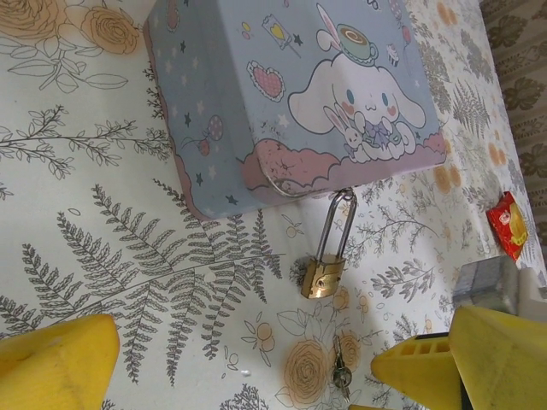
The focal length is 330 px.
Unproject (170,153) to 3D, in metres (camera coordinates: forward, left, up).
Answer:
(0.185, 0.059, 0.029)

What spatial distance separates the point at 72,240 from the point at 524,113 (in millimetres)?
810

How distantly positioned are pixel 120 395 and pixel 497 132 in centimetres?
66.3

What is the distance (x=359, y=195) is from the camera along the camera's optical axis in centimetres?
28.7

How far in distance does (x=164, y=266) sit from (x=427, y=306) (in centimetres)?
26.1

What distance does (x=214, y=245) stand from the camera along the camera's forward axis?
19.1cm

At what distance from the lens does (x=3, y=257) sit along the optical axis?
13.1 cm

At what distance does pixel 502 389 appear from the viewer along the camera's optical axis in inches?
2.86

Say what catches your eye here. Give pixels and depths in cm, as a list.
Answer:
- tin box (291, 94): 14.6 cm
- padlock (322, 278): 21.4 cm

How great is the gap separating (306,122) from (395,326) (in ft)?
0.695

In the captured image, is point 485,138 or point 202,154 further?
point 485,138

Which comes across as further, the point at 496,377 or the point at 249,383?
the point at 249,383

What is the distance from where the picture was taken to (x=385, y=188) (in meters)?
0.315

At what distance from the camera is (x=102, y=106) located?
0.166 meters

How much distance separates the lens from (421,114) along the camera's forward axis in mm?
224

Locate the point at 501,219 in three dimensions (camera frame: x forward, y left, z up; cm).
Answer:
(46.1, -31.4, -2.0)

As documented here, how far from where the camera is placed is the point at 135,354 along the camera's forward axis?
15.4 cm

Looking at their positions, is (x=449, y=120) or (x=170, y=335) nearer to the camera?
(x=170, y=335)
